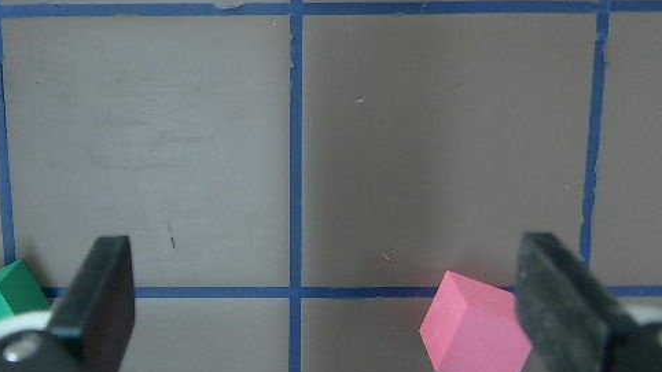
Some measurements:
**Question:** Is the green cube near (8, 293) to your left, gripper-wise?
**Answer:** Yes

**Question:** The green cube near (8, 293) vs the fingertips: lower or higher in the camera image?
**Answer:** In the camera image, the green cube near (8, 293) appears lower than the fingertips.

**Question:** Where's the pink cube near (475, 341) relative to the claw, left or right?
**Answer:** The answer is right.

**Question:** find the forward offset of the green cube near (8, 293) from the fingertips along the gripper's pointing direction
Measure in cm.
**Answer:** About 29.9 centimetres.

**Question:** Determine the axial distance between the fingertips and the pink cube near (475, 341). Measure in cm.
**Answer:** That'd be 28.0 centimetres.

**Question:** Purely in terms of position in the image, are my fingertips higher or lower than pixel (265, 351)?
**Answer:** In the image, the fingertips appear higher than pixel (265, 351).

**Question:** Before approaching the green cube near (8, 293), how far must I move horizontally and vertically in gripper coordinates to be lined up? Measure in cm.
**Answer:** The gripper should go 22.5 centimetres to the left and 18.2 centimetres down.

